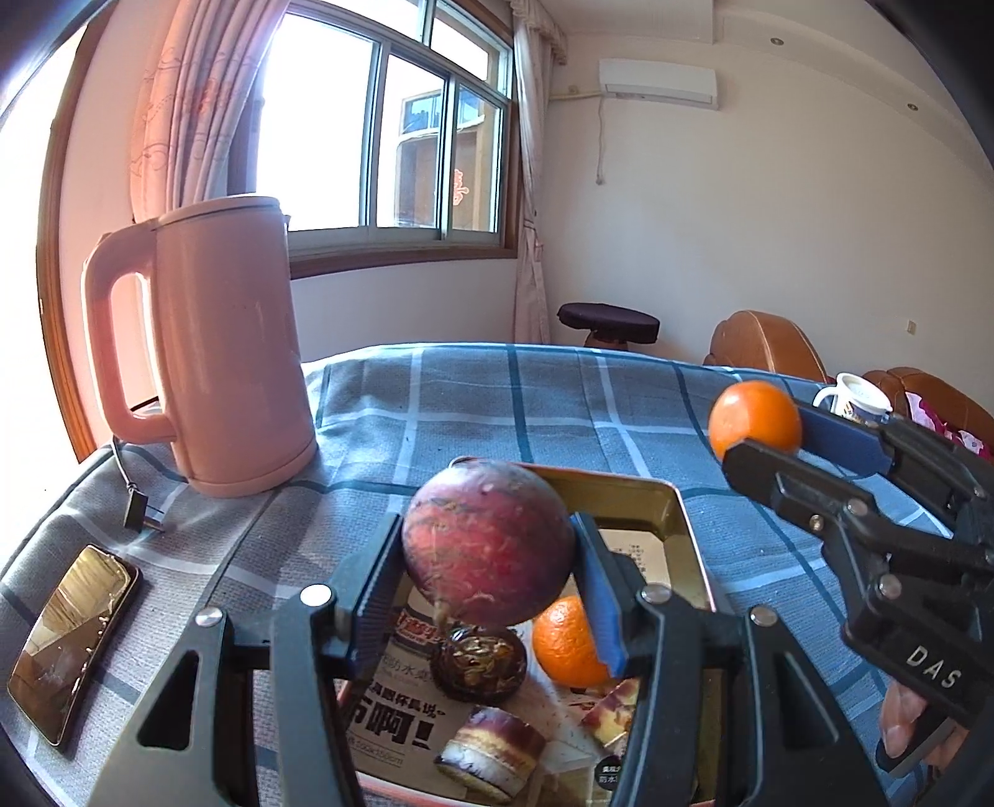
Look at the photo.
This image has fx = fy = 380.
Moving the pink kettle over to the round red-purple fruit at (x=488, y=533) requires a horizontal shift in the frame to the right.
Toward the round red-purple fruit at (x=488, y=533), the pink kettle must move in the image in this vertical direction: down.
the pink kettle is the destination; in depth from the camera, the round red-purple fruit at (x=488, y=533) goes farther
